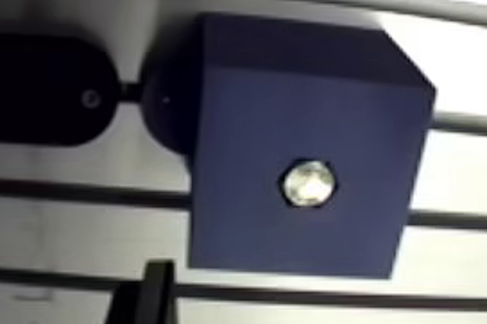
(1) Would a person facing the camera need to reach to their left to get the black oval fixture?
(A) yes (B) no
Solution: (B) no
(2) Which way, left or right in the image, would the blue block at <317, 93> be shoved if the black oval fixture were pushed straight into it?
(A) right (B) left
Solution: (A) right
